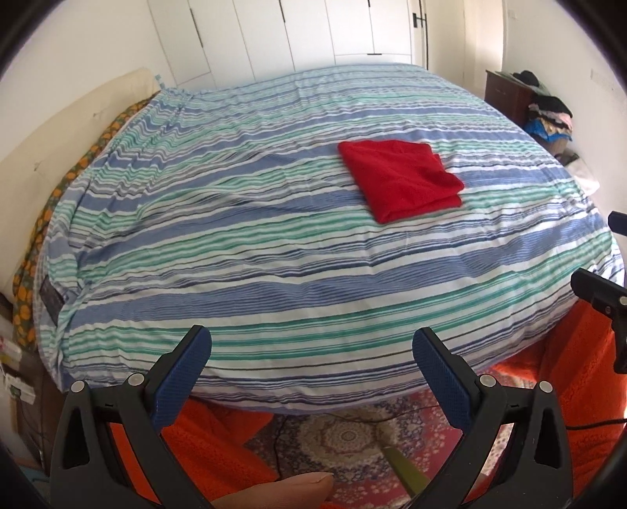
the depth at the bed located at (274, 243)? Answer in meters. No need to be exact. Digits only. 0.40
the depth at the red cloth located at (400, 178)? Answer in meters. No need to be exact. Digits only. 0.40
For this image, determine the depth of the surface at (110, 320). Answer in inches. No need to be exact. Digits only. 14
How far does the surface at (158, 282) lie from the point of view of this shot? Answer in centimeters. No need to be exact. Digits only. 39
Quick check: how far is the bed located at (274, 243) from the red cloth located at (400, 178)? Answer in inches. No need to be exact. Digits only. 10
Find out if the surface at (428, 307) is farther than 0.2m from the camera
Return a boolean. True
